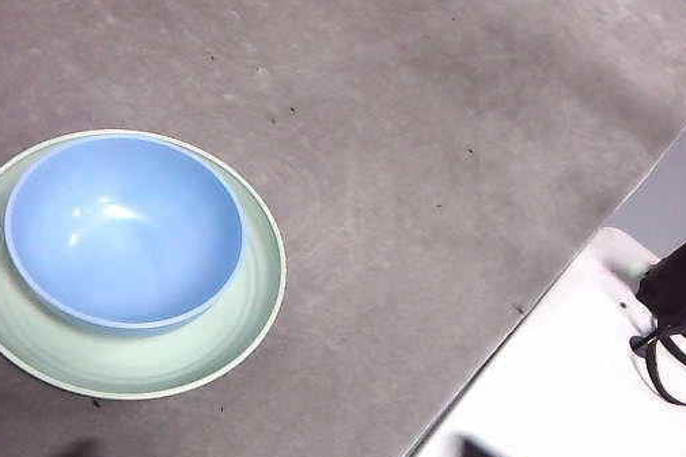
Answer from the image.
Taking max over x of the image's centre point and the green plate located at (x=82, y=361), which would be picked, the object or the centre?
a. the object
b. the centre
b.
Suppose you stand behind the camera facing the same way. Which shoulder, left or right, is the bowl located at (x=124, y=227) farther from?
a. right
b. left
a.
